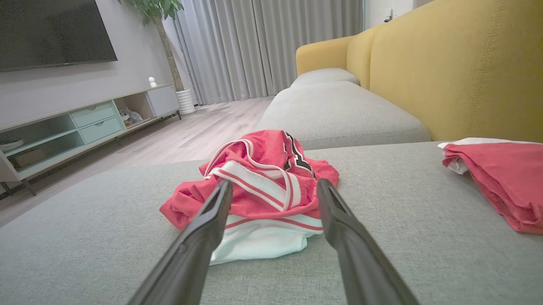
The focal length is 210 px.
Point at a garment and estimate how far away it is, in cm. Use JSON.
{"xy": [263, 186], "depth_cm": 20.4}
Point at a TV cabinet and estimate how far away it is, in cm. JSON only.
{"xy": [76, 131], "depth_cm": 167.6}
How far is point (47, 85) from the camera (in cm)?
169.5
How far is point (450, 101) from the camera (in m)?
0.51
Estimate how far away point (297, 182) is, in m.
0.20
